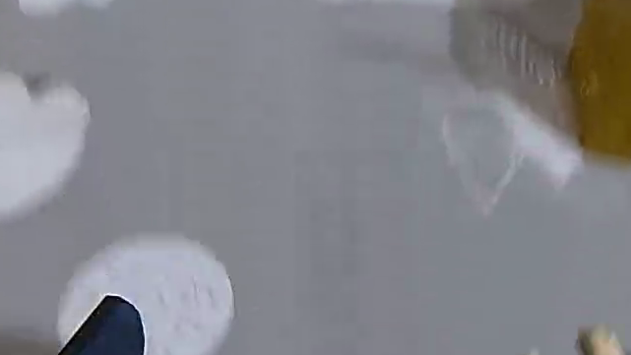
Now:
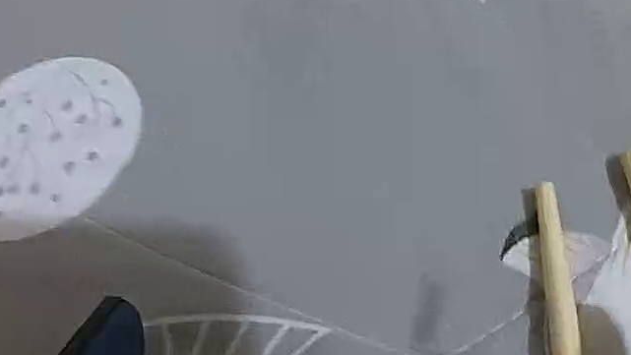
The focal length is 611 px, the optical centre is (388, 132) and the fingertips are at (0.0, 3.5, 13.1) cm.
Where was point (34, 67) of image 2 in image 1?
[136, 243]
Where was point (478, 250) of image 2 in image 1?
out of view
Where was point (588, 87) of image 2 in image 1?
[567, 277]
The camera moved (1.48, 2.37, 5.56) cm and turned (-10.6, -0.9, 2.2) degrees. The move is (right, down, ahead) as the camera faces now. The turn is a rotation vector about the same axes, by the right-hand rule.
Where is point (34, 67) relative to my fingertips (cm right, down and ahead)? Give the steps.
In image 1: (136, 243)
Lens distortion: too large to triangulate
Depth ≈ 15.4 cm
Right of the camera ≈ -10.2 cm
Down from the camera ≈ -1.9 cm
From the fingertips = (right, down, depth) - fingertips = (-10.2, -1.9, 15.4) - (0.0, 3.5, 13.1) = (-10.2, -5.4, 2.3) cm
Is that point where the fingertips would close? no
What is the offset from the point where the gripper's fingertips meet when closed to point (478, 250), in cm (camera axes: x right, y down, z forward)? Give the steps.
In image 1: out of view, so can't triangulate
Depth ≈ 13.1 cm
Right of the camera = (x - centre x) * depth / focal length = (478 - 388) * 13.1 / 611 = 1.9 cm
Down from the camera = (y - centre y) * depth / focal length = (250 - 132) * 13.1 / 611 = 2.5 cm
From the fingertips = (right, down, depth) - fingertips = (1.9, 2.5, 13.1) - (0.0, 3.5, 13.1) = (1.9, -1.0, 0.0) cm
Is that point where the fingertips would close? yes
